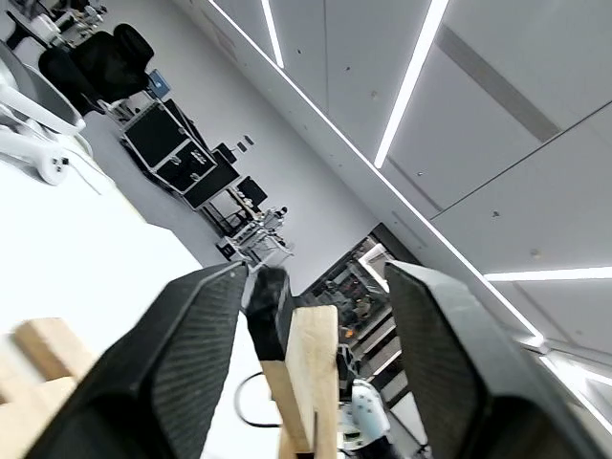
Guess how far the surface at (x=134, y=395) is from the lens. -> about 4.9 cm
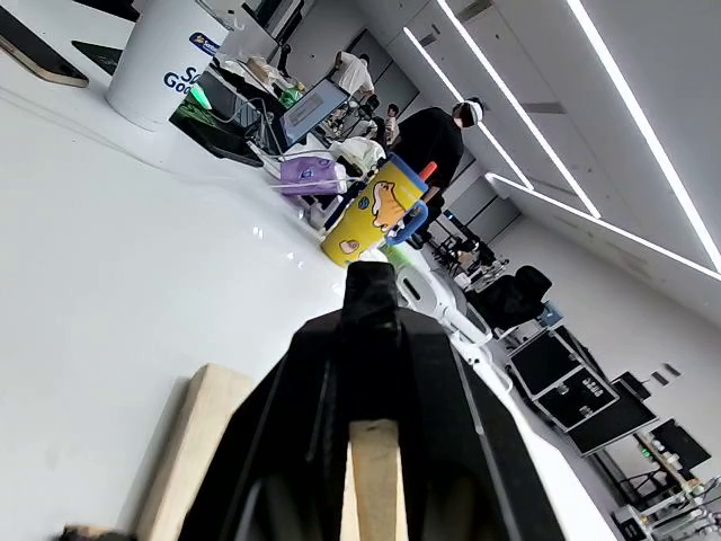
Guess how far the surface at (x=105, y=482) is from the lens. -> about 15.2 cm
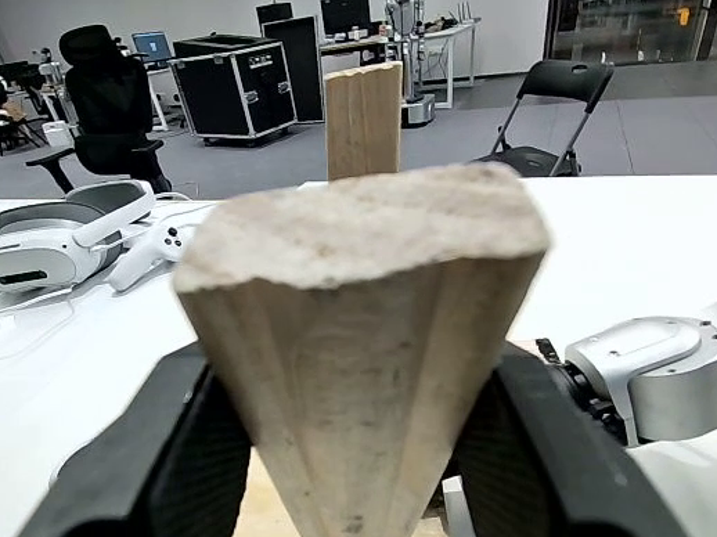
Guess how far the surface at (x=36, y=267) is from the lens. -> about 44.9 cm
